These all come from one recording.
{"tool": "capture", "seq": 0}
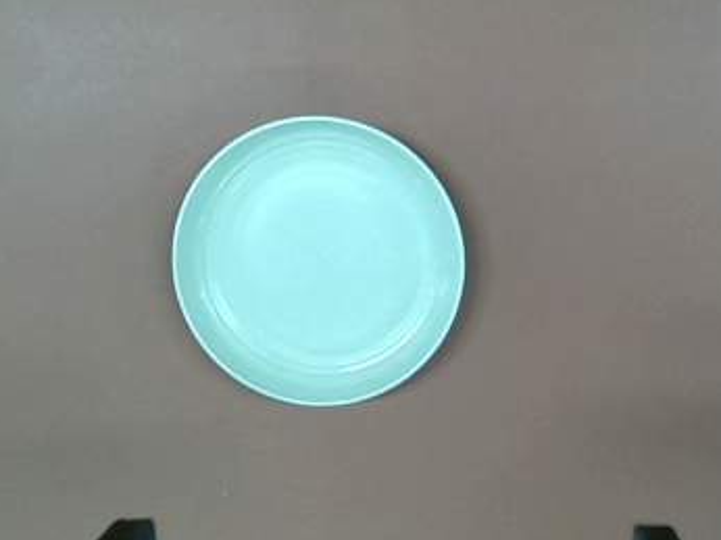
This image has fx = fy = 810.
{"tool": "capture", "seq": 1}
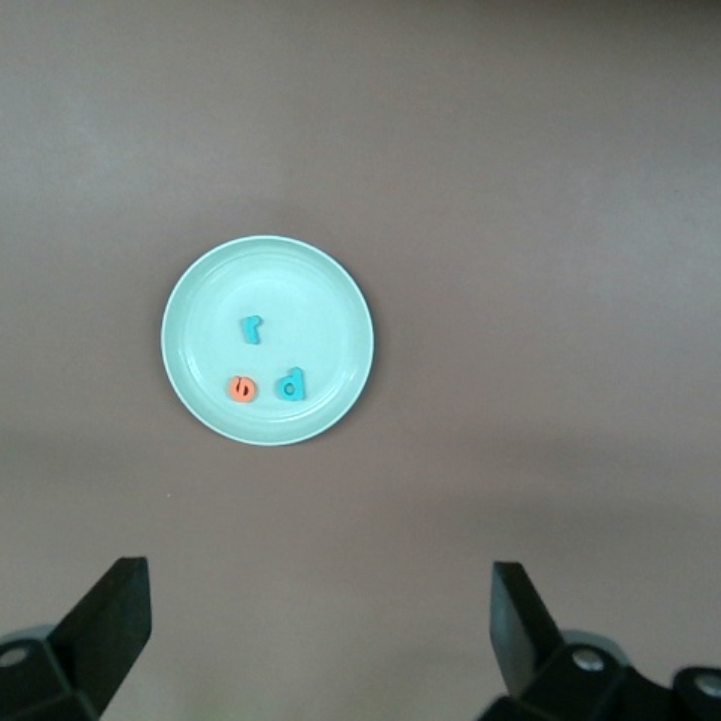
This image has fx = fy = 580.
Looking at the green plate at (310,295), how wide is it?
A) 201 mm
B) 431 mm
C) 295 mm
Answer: A) 201 mm
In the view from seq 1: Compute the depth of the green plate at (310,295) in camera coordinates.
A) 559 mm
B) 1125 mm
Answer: A) 559 mm
